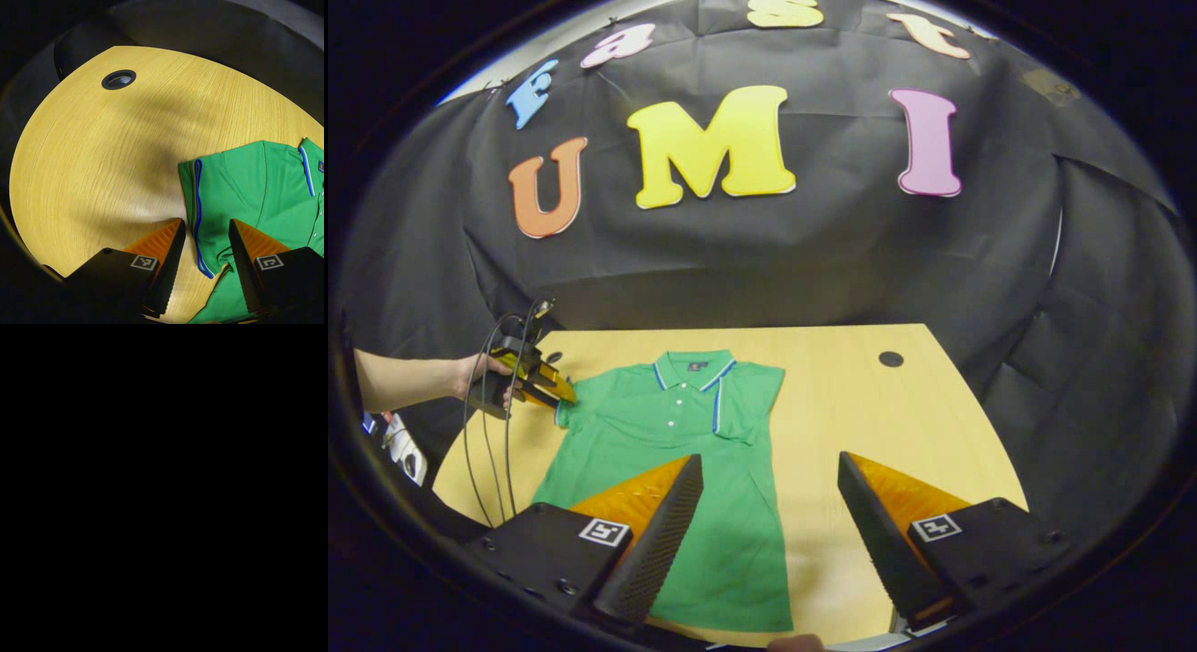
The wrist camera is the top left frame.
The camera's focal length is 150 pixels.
The point at (245, 244) vs the point at (183, 162): is the first one nearer the camera?
(1) Yes
(2) No
1
What's the depth to the pale wooden counter seen at (102, 148)?
(1) 15 centimeters
(2) 24 centimeters
1
Does the gap between the lens and the point at (291, 222) exceed 10 centimeters?
(1) No
(2) Yes
2
From the camera's point of view, which is nearer: the point at (210, 264) or the point at (253, 141)?
(1) the point at (253, 141)
(2) the point at (210, 264)
2
The point at (309, 200) to the pale wooden counter seen at (102, 148), how far?
(1) 31 centimeters
(2) 16 centimeters
1
For this image, determine the depth of the point at (309, 200).
(1) 13 centimeters
(2) 5 centimeters
(3) 6 centimeters
(4) 9 centimeters
1
